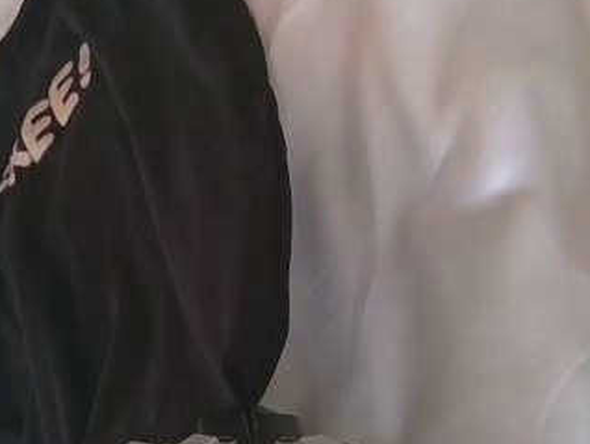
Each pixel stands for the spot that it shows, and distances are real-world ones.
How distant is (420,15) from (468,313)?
11.8cm

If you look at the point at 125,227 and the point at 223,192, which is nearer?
the point at 223,192

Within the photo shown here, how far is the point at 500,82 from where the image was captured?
25.1cm

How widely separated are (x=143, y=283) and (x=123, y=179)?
8.9 cm

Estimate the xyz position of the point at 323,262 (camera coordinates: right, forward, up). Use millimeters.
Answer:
(11, 293, -17)

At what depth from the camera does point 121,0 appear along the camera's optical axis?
1.732ft

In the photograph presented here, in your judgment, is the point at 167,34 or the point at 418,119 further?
the point at 167,34

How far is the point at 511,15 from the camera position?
0.831 ft

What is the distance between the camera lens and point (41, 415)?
1.357ft

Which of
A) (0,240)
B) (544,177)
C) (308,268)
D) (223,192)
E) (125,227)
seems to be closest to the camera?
(544,177)

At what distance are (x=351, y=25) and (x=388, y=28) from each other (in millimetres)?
23

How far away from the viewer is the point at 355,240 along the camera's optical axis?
0.284m

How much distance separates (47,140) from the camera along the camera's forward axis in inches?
22.43

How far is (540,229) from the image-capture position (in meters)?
0.226

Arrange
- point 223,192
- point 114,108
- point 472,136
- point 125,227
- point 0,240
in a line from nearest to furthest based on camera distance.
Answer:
point 472,136 → point 223,192 → point 125,227 → point 114,108 → point 0,240

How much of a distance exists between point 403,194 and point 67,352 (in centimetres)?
24.9

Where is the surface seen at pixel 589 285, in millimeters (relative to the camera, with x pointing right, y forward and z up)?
(80, 209, -18)

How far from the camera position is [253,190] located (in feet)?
1.043

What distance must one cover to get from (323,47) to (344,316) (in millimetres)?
122

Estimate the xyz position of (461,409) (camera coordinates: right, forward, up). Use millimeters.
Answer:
(50, 228, -58)

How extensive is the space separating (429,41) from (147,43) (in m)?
0.232

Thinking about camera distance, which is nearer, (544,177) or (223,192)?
(544,177)

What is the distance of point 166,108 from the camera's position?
1.352 feet
